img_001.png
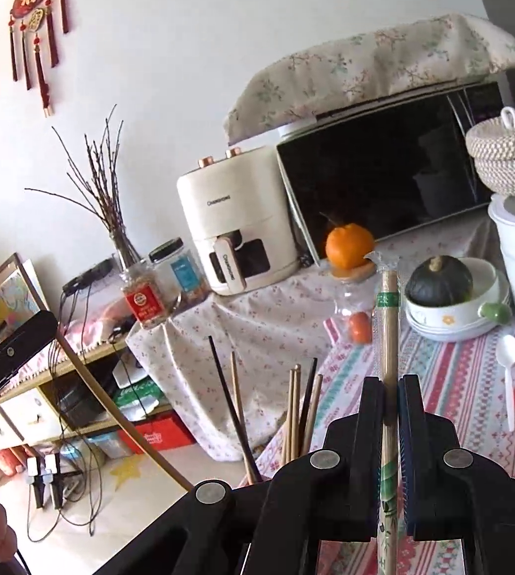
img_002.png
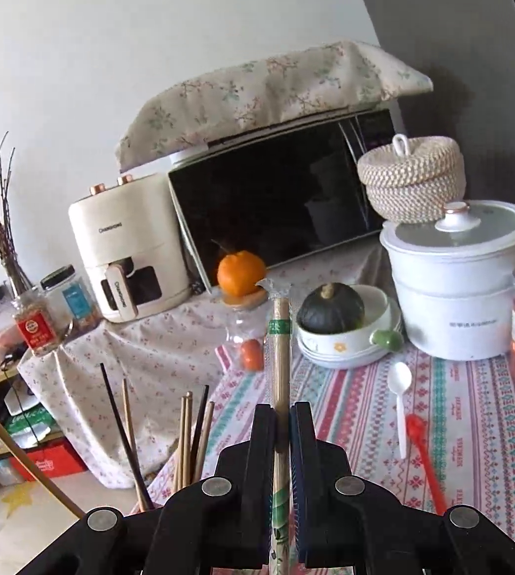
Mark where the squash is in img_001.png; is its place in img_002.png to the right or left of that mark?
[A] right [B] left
B
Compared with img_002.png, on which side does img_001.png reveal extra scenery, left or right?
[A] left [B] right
A
